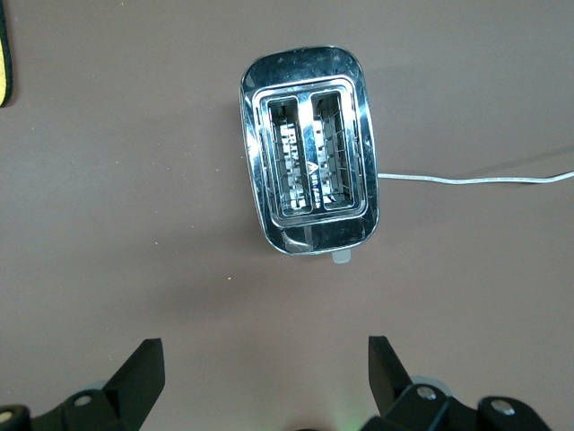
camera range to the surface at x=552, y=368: 26 in.
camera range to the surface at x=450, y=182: 24 in.
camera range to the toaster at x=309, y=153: 17 in.
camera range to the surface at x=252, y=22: 22 in.
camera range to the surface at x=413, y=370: 26 in.
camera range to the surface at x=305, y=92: 16 in.
